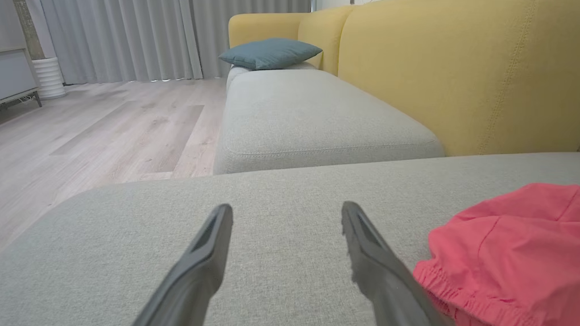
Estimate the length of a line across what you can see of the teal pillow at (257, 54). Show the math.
True span ≈ 65.1 cm
Opposite edges: (219, 56), (321, 51)
Span in the image = √((321 − 219)² + (56 − 51)²) = 102 px
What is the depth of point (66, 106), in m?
2.386
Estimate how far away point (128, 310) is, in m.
0.229
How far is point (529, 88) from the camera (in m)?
0.555
